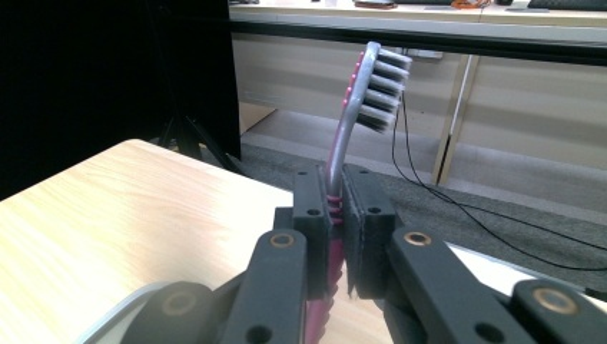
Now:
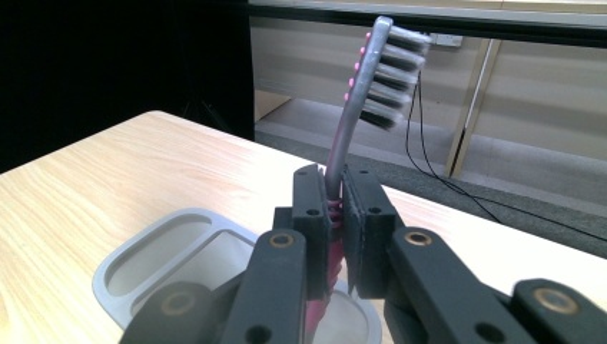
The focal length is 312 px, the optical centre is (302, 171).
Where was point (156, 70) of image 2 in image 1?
[138, 87]
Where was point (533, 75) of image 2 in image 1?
[513, 85]
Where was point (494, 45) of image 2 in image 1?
[474, 57]
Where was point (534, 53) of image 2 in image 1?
[513, 64]
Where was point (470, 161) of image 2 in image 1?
[455, 168]
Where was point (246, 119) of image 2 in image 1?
[232, 132]
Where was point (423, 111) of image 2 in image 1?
[407, 120]
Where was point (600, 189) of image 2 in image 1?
[581, 193]
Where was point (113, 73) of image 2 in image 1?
[93, 92]
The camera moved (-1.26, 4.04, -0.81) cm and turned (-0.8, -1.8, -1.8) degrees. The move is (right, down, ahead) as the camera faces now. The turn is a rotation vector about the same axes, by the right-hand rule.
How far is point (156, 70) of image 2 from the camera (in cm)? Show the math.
Match in image 1: (138, 87)
Lens distortion: small
Corrected for the turn = (138, 87) rotated by (0.8, 1.8, 1.8) degrees = (152, 79)
Disparity in y = 79 - 70 = 9 px, too small to triangulate
Depth ≈ 136.9 cm
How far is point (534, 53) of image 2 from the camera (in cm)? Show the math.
Match in image 1: (513, 64)
Lens distortion: small
Corrected for the turn = (513, 64) rotated by (0.8, 1.8, 1.8) degrees = (532, 64)
Disparity in y = 64 - 53 = 11 px
Pixels from centre = 64 - 171 = -107 px
Depth = (focal length * move down - pixels from centre * move ahead) / disparity = (312 * 4.04 - (-107) * (-0.81)) / 11 = (1260.48 - 86.67) / 11 = 1173.81 / 11 = 106.7 cm
